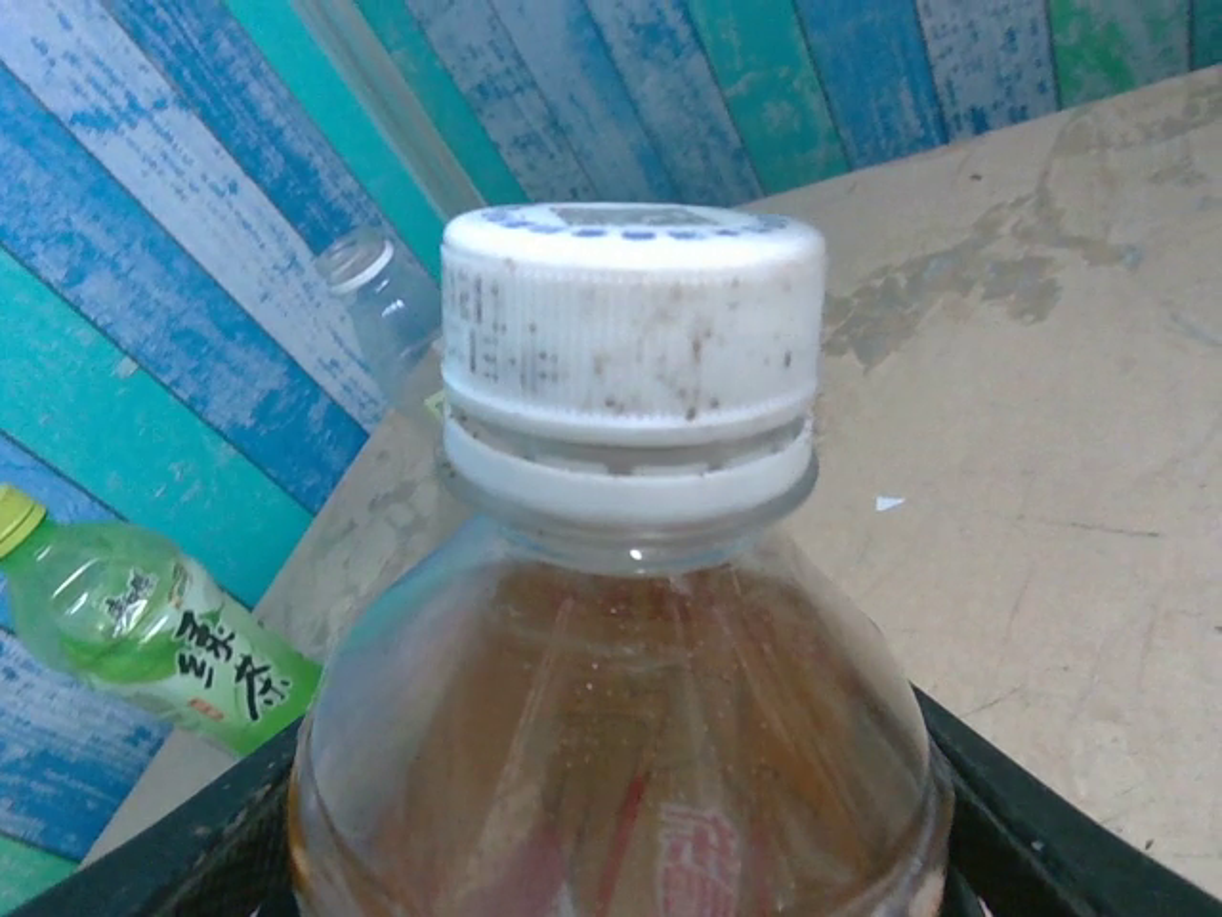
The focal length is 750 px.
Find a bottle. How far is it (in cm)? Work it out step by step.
Location: (121, 612)
Opposite edges: (110, 693), (176, 548)
Size in the image = √((176 - 110)² + (693 - 548)²) = 159 px
True size ≈ 6.5 cm
Depth = focal length × true size / size in the image = 750 × 6.5 / 159 = 30.7 cm
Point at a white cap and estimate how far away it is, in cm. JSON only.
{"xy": [631, 367], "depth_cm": 4.6}
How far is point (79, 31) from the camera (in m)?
0.536
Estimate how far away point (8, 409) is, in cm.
47.7
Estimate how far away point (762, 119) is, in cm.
65.0
